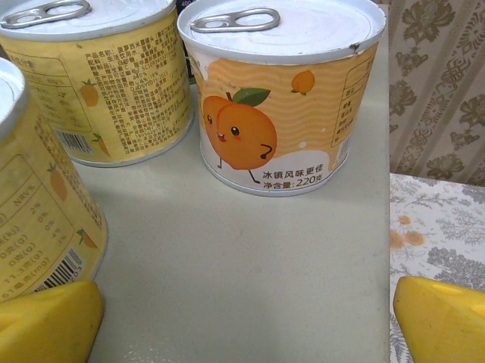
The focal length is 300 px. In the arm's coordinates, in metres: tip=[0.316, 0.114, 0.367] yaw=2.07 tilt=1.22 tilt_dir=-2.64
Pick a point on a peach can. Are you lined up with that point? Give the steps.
Peach can: pixel (280, 98)
Where the gripper would land if lowered vertically: (248, 301)
Gap right in the image ≈ 0.012 m
Gap up in the image ≈ 0.043 m
Image right, in the arm's axes = (cos(yaw), sin(yaw)) = (cos(2.07), sin(2.07)) = (-0.479, 0.878)
Image up, in the arm's axes = (-sin(yaw), cos(yaw)) = (-0.878, -0.479)
Move = gap right × image right + gap up × image up = 0.012 × (-0.479, 0.878) + 0.043 × (-0.878, -0.479) = (-0.044, -0.010) m
Target = tip + move = (0.316, 0.114) + (-0.044, -0.010) = (0.272, 0.104) m
Length of the move = √((-0.044)² + (-0.010)²) = 0.045 m
Lined up (within 0.02 m)? 0.045 ≥ 0.02, so no
